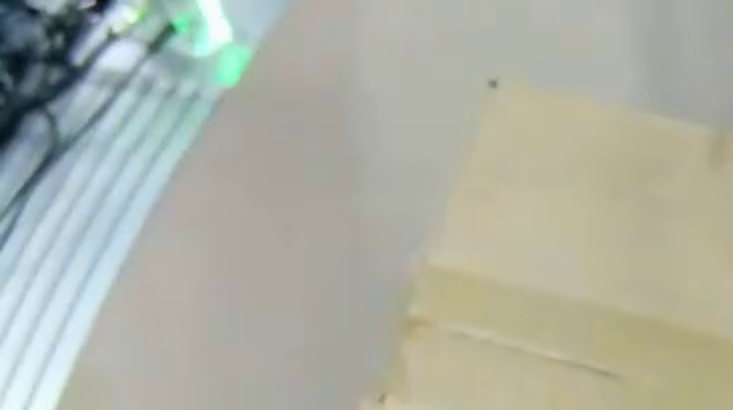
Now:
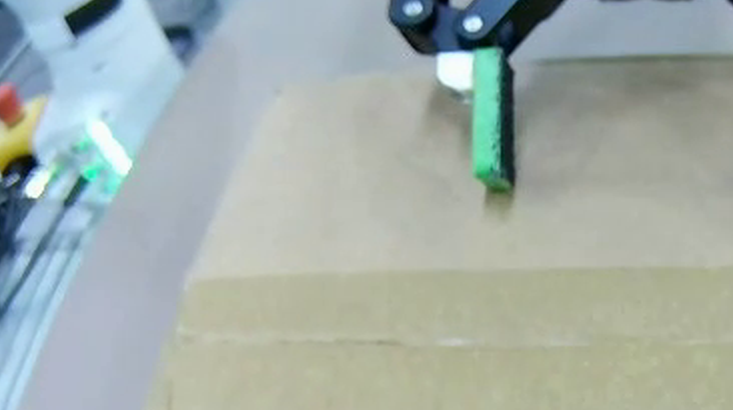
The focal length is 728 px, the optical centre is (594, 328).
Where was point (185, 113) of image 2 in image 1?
[318, 9]
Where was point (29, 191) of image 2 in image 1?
[112, 23]
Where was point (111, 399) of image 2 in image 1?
[228, 294]
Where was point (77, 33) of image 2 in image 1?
out of view
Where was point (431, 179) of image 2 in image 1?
[622, 214]
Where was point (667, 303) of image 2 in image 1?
out of view
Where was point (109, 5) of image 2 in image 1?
out of view
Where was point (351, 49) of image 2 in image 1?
out of view
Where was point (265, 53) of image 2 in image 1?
out of view
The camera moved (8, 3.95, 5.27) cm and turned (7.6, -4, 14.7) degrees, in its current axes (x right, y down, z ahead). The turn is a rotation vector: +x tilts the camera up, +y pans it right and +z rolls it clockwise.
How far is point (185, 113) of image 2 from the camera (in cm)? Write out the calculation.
Match in image 1: (318, 9)
Lens distortion: too large to triangulate
Depth by eye ≈ 43.4 cm
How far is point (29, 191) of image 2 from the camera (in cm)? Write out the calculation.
Match in image 1: (112, 23)
Lens distortion: too large to triangulate
Depth by eye ≈ 56.7 cm
